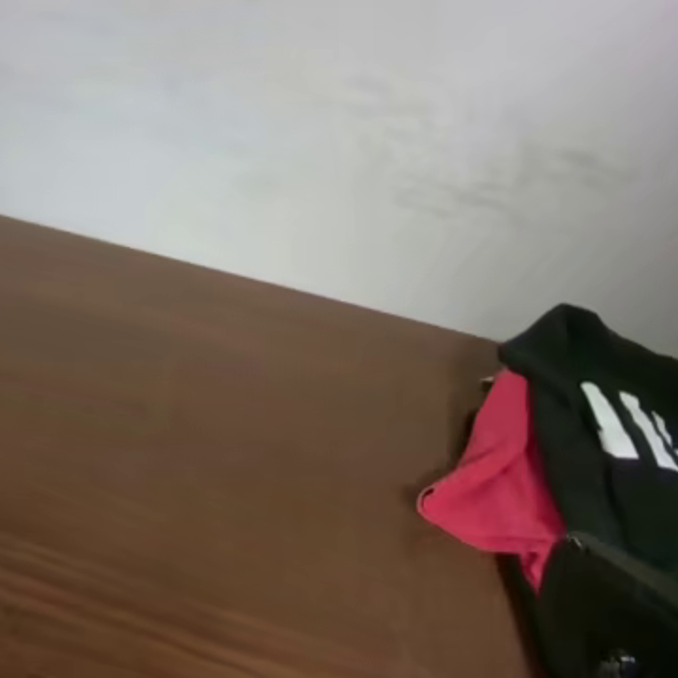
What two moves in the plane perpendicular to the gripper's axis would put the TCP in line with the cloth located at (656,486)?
9.3 inches to the right, 6.4 inches down
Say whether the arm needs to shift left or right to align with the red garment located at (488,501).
right
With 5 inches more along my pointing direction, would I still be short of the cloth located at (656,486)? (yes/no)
yes
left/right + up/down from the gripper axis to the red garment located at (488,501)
5.5 inches to the right, 6.9 inches down
